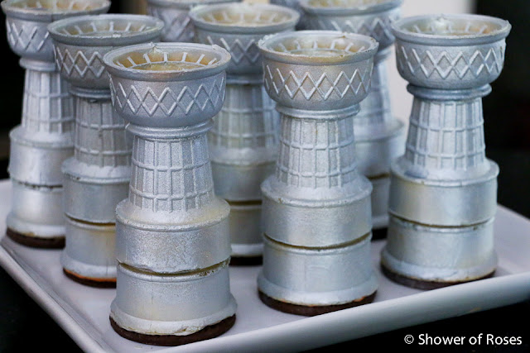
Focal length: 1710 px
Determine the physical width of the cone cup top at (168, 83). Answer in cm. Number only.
4.7
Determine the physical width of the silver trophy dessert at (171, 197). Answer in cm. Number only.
4.6
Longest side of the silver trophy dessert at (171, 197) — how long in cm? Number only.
12.8
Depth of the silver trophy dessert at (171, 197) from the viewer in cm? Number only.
72.2
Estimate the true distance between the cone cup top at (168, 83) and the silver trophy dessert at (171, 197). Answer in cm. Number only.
5.2
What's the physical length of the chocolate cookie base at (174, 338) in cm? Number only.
4.9
